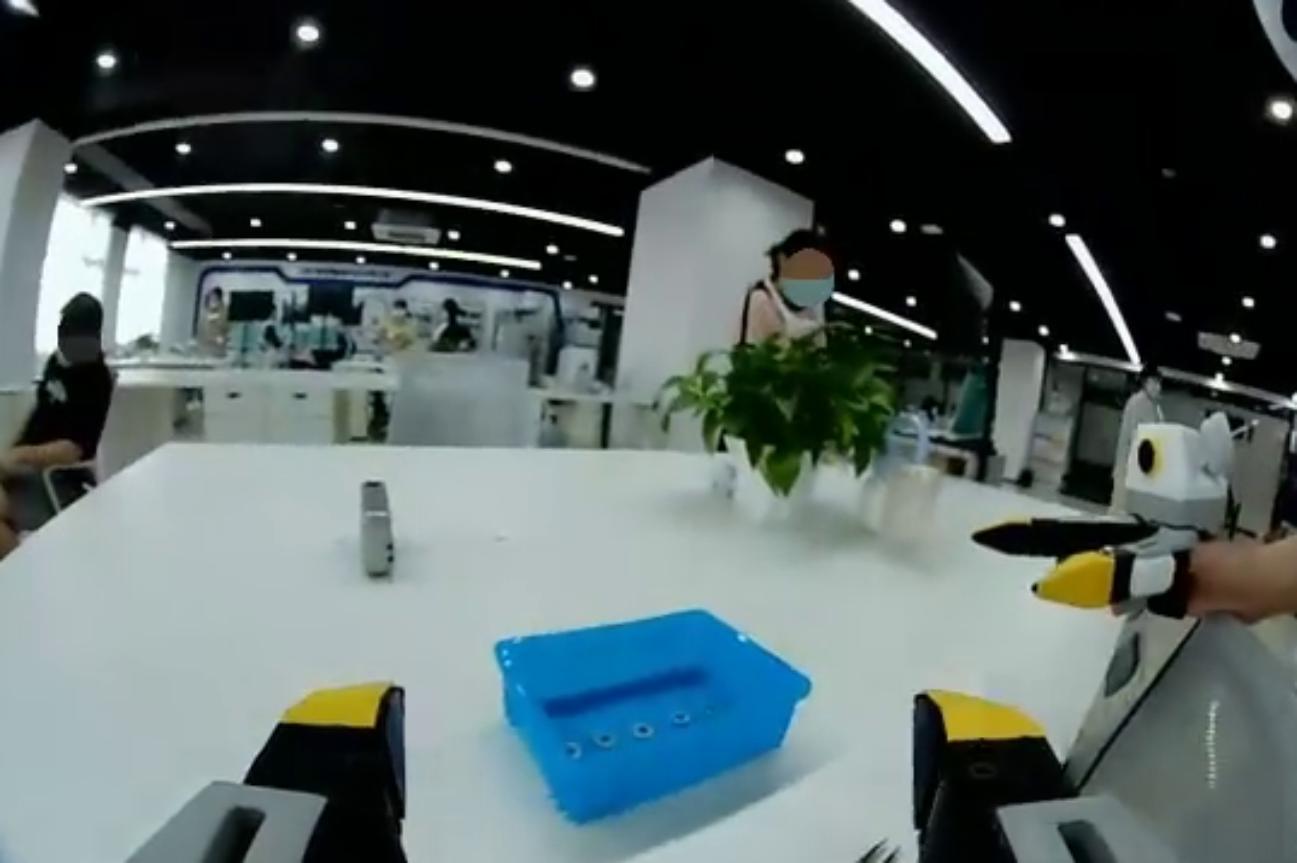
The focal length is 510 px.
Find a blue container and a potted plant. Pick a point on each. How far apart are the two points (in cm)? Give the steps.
Blue container: pixel (628, 712), depth ~ 31.3 cm
Potted plant: pixel (794, 401), depth ~ 70.0 cm
Gap across the image ~ 32.2 cm
Depth gap = 70.0 - 31.3 = 38.7 cm
Straight-line distance = sqrt(gap across the image**2 + depth gap**2) = sqrt(32.2**2 + 38.7**2) = 50.3 cm
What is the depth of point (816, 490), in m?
1.092
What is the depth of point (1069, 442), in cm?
414.1
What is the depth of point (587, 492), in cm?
86.8
